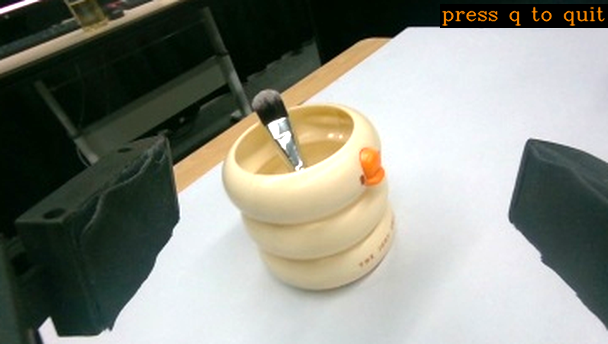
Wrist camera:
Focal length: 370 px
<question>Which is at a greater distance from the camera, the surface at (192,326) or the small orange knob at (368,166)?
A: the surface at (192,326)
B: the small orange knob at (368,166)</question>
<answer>A</answer>
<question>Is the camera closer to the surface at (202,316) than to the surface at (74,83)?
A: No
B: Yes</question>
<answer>B</answer>
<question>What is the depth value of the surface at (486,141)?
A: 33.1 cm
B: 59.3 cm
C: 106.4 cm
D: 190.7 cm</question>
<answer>A</answer>
